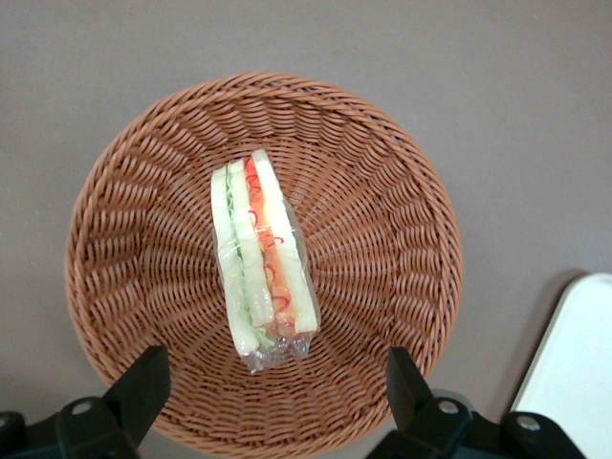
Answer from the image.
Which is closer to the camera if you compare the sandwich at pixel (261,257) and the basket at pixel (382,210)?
The sandwich

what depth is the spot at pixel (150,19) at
11.9 inches

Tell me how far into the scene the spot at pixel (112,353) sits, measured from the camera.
11.1 inches

